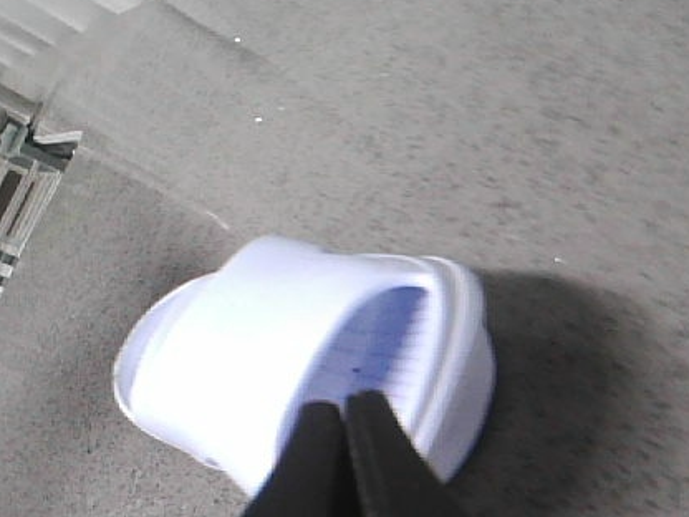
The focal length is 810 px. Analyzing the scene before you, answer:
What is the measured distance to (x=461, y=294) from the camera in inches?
9.12

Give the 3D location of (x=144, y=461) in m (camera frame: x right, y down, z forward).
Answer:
(-0.116, 0.118, 0.476)

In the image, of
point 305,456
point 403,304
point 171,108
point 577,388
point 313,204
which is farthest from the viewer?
point 171,108

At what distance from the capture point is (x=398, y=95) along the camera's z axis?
0.444 metres

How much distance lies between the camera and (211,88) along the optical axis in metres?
0.676

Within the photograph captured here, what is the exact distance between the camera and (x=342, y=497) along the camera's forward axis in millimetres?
89

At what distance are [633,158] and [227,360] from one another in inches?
6.47

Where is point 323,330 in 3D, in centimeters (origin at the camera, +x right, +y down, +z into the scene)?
(-0.6, 2.1, 24.2)

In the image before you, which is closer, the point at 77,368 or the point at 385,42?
the point at 385,42

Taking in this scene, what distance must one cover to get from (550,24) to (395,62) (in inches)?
4.48

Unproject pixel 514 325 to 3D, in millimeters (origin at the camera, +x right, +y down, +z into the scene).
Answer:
(64, 25, 307)

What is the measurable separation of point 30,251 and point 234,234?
44.8cm

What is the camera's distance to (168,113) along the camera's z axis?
2.396 ft

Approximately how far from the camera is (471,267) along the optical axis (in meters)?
0.339

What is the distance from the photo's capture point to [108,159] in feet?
2.665

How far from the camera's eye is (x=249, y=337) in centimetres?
26.5

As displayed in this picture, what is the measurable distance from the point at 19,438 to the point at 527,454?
0.495 meters

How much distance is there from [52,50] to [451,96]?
41.58 inches

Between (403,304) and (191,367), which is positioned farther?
(191,367)

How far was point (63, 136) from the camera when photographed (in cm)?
100.0

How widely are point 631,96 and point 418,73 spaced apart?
14.9 cm

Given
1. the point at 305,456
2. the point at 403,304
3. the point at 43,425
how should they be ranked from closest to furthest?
the point at 305,456, the point at 403,304, the point at 43,425

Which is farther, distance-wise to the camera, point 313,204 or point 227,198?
point 227,198
